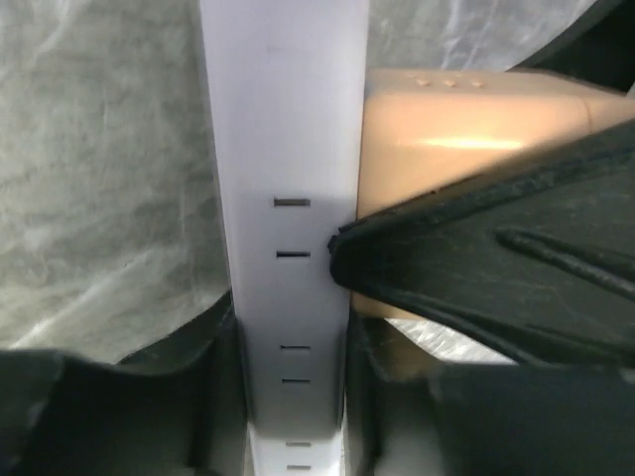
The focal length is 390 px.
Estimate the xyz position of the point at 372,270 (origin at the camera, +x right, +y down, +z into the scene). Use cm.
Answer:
(1.2, 0.6, 8.4)

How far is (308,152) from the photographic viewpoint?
0.079 m

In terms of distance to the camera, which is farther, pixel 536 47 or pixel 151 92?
pixel 536 47

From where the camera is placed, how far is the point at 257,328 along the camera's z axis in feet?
0.338

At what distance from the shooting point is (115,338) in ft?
0.493

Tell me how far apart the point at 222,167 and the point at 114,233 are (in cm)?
7.3

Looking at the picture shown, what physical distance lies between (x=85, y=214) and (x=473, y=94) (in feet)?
0.393

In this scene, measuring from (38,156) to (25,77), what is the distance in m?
0.021

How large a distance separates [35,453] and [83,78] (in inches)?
4.29

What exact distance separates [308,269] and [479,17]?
174 mm

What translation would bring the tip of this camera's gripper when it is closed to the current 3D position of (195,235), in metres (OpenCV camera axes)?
(-0.041, -0.020, 0.003)

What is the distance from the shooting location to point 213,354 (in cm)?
8.3

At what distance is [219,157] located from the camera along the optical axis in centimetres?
8.1

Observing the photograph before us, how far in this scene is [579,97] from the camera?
0.253 ft

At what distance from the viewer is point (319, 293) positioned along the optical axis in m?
0.097

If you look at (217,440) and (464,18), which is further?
(464,18)

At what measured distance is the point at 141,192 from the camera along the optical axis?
13.4 cm

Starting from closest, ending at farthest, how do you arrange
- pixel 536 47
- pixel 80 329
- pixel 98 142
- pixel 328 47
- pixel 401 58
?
1. pixel 328 47
2. pixel 98 142
3. pixel 80 329
4. pixel 401 58
5. pixel 536 47

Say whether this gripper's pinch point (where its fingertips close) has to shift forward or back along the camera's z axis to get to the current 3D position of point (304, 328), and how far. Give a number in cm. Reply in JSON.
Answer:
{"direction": "back", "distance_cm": 4.6}

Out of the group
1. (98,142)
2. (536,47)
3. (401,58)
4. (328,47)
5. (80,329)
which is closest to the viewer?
(328,47)

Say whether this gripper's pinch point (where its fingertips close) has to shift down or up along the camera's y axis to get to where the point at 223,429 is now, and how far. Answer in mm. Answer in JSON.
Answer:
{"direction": "down", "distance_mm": 27}

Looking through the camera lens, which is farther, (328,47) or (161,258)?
(161,258)

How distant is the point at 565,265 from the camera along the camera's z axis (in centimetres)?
7.2

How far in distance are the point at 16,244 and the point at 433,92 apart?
0.127m

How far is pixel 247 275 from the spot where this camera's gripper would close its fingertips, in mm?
56

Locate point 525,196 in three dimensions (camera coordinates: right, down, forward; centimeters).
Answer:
(3.7, -0.8, 6.8)

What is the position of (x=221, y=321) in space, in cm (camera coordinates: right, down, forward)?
(-2.4, 2.1, 10.0)
